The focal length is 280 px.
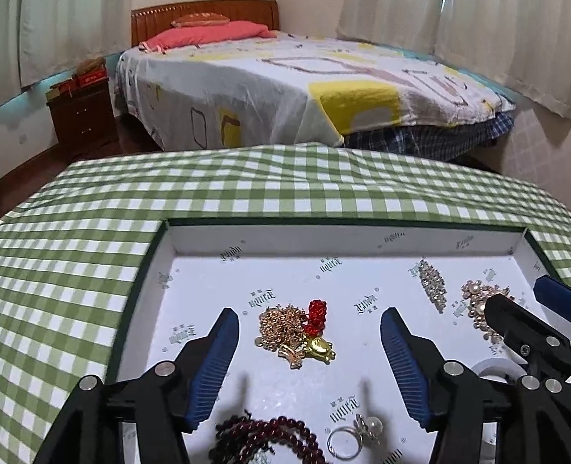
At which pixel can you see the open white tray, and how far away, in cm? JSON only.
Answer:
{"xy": [200, 242], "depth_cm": 20.8}

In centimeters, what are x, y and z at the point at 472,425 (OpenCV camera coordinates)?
(4.5, 4.7, 4.4)

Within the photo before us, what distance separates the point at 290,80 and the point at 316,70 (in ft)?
0.432

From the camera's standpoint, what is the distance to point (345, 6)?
1512mm

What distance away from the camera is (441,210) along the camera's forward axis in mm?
250

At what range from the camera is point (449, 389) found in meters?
0.061

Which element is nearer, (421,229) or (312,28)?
(421,229)

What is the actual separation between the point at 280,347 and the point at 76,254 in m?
0.212

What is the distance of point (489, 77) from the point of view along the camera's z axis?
1027mm

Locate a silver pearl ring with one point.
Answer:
(354,439)

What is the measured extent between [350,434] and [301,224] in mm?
142

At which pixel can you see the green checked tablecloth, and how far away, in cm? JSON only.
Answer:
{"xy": [82, 233], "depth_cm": 23.4}

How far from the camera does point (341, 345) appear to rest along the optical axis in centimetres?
16.1

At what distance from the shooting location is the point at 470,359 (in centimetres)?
14.5

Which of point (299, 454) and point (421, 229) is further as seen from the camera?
point (421, 229)

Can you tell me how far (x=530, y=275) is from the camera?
0.617 ft

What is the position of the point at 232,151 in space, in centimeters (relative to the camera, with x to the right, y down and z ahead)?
(-7.1, -10.5, 35.3)

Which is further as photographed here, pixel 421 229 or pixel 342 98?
pixel 342 98

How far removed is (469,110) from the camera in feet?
2.463

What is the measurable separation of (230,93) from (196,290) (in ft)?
1.523
